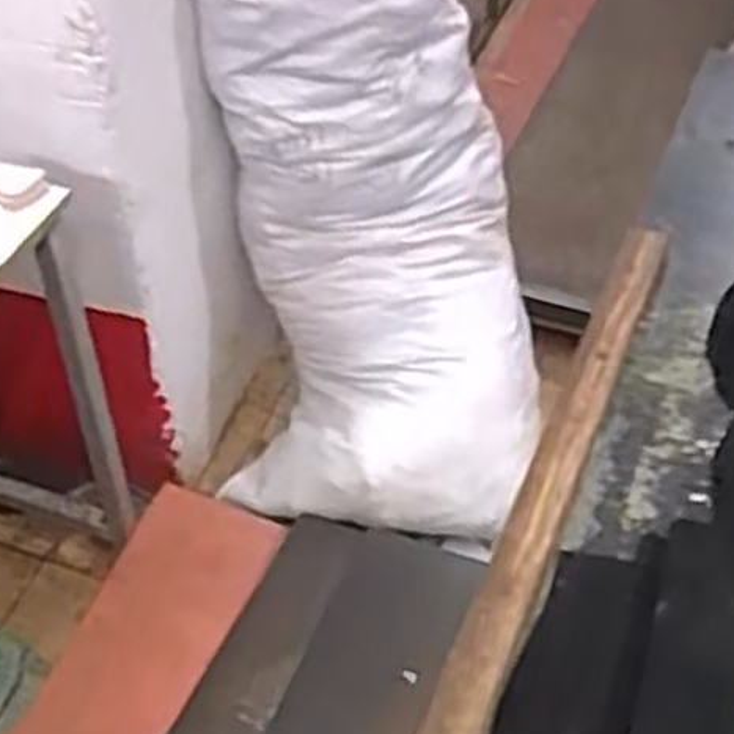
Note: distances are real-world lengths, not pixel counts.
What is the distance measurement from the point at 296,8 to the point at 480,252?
1.530ft

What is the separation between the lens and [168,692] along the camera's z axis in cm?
171.8

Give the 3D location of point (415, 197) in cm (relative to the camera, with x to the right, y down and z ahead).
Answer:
(6.8, -24.0, 172.1)

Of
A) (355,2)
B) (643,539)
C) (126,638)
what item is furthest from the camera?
(126,638)

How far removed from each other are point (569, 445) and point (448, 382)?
1.093 m

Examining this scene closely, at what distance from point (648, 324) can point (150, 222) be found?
1.002 metres

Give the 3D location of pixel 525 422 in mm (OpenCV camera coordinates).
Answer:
(235, 81, 1831)

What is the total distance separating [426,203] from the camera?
1.731 m

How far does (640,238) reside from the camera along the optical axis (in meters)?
0.831

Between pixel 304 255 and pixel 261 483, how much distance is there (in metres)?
0.365

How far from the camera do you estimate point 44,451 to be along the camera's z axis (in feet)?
6.277

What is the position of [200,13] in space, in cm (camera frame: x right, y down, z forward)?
(-22.0, -46.7, 159.4)

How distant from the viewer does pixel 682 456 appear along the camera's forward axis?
2.327ft

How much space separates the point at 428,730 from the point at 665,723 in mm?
109

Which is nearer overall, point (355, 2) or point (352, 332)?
point (355, 2)

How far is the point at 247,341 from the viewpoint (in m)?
2.084

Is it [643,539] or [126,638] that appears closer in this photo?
[643,539]

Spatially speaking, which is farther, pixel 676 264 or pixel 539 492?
pixel 676 264

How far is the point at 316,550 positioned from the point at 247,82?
2.224ft

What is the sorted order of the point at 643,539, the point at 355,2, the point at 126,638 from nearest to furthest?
1. the point at 643,539
2. the point at 355,2
3. the point at 126,638

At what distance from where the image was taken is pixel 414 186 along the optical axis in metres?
1.714

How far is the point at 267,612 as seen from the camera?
1.724 metres

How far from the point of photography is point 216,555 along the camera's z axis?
179.2 cm
